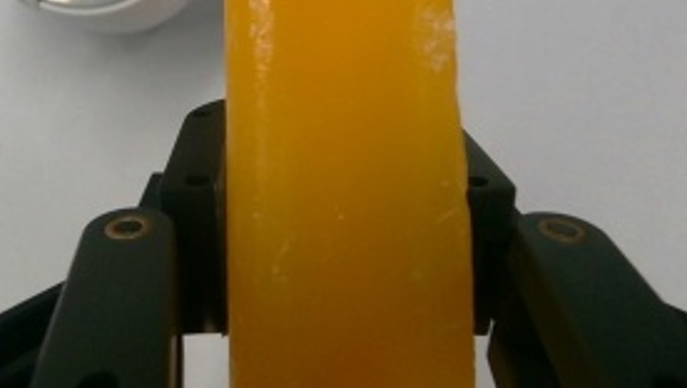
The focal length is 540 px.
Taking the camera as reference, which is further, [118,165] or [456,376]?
[118,165]

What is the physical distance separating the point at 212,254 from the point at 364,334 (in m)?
0.026

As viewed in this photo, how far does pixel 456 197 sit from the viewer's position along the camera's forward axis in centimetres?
7.7

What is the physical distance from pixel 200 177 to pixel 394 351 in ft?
0.125

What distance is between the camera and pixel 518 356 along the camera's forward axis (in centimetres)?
8.0

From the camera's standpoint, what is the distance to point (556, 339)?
0.067 m

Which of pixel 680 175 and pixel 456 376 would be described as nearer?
pixel 456 376

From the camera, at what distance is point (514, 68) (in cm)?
21.0

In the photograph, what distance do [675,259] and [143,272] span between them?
8.10 inches

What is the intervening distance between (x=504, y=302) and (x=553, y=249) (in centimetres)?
1.3

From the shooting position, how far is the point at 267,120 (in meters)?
0.073

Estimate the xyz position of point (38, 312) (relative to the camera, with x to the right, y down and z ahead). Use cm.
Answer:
(-4.1, 1.6, 6.9)

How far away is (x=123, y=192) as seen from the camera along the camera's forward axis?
0.196m

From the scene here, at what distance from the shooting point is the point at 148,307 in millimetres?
60

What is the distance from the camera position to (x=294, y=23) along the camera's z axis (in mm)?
74

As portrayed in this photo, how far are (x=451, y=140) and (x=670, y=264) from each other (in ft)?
0.563

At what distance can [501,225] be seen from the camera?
84 mm

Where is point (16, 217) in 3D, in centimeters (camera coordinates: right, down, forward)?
(-12.4, 0.9, 19.2)

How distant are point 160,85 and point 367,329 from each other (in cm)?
15.7

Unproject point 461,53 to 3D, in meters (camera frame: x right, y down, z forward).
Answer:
(0.044, -0.054, 0.209)
